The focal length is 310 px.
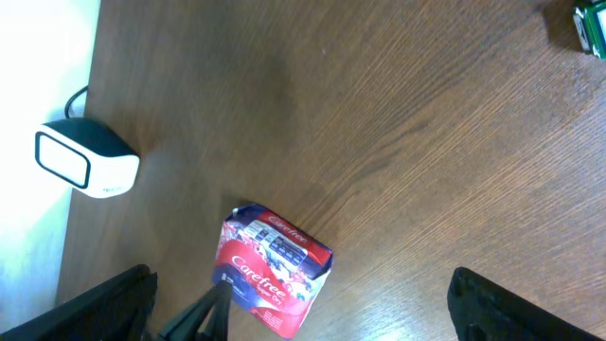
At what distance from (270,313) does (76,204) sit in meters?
0.535

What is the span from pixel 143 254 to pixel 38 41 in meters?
0.377

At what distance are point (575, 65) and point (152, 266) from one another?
64.4 cm

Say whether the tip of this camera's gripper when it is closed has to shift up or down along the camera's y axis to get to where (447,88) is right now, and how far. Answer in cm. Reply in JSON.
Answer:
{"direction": "up", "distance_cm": 10.1}

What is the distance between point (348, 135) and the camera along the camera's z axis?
30.5cm

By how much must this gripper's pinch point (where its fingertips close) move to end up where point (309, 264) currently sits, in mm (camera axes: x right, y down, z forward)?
(10, 69, 239)

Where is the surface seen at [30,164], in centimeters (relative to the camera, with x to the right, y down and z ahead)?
(-46.1, -0.9, 52.0)

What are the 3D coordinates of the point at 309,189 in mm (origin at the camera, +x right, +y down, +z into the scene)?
(10, 23, 348)

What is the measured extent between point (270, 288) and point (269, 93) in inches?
8.58

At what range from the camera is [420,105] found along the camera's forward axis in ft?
0.867

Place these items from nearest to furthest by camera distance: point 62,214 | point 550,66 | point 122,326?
point 122,326
point 550,66
point 62,214

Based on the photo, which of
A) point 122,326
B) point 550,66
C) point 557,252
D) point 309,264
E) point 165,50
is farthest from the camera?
point 165,50

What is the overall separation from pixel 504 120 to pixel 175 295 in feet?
1.902

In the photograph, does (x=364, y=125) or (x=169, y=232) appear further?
(x=169, y=232)

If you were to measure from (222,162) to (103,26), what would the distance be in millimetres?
262

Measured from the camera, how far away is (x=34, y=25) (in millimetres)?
378

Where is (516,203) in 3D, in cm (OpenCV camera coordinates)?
(18.0, 2.8, 25.3)

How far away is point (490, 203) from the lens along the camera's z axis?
263 millimetres

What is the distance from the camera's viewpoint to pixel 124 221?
1.874 ft

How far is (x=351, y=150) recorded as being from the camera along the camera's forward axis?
12.15 inches

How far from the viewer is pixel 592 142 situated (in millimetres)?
218

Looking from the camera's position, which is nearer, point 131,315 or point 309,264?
point 131,315

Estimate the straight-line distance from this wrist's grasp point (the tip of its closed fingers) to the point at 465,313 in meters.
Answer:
0.048

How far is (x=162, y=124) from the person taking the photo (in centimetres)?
43.3

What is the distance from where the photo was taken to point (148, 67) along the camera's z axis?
1.348 feet

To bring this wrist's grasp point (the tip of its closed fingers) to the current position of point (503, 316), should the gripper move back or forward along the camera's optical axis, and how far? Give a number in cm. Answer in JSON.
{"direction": "back", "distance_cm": 2.5}

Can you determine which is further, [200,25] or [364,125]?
[200,25]
